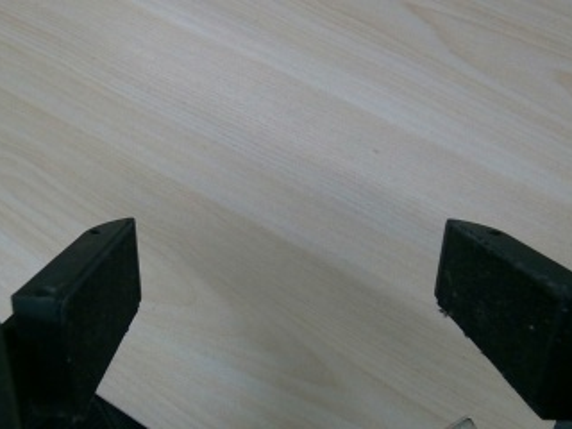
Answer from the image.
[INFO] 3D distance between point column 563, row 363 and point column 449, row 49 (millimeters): 189
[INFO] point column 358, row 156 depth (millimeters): 203
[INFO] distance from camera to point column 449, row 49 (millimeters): 216
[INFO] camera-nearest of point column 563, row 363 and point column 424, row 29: point column 563, row 363
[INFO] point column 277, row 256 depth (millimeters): 193
